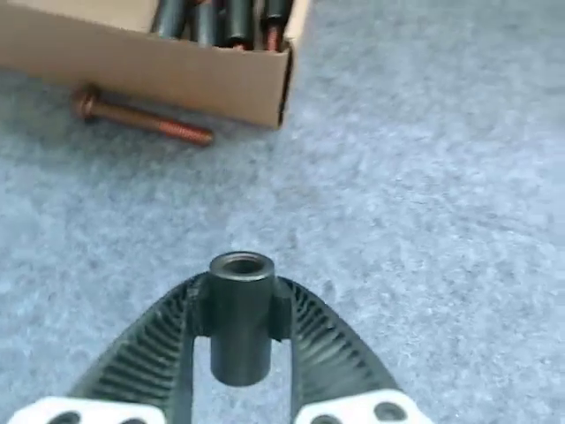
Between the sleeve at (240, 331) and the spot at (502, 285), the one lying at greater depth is the spot at (502, 285).
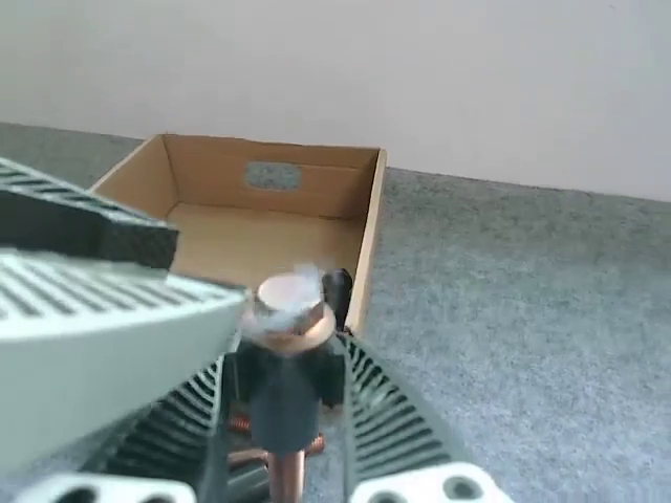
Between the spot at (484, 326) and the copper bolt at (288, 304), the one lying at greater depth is the spot at (484, 326).
